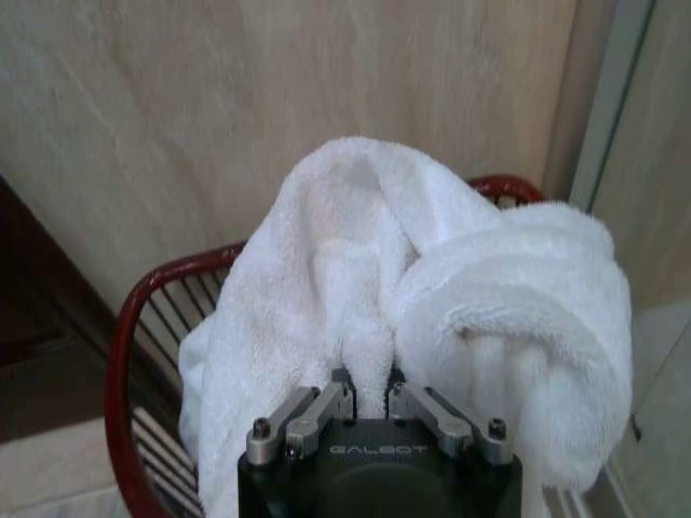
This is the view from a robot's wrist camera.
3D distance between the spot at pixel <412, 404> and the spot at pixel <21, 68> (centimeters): 32
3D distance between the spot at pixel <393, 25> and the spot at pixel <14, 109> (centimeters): 29
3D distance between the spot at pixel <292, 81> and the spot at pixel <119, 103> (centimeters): 13
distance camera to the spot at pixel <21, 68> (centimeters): 25
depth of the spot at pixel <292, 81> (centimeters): 27
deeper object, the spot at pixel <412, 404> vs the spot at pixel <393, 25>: spot at pixel <393, 25>
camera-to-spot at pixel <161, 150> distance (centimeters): 29
